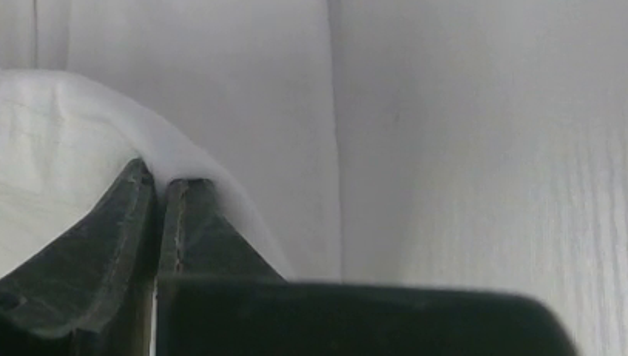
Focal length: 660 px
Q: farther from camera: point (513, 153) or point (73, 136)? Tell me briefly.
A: Point (513, 153) is the more distant one.
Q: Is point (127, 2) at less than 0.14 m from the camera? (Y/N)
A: N
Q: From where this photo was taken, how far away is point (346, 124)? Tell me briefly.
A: I'd estimate 0.233 m.
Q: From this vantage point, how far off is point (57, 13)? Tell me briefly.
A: Roughly 0.261 m from the viewpoint.
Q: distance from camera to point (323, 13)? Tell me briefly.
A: It's roughly 0.233 m from the lens.
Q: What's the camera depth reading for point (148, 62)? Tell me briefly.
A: It's 0.250 m away.
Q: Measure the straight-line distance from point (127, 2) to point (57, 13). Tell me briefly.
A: Roughly 0.035 m in a straight line.
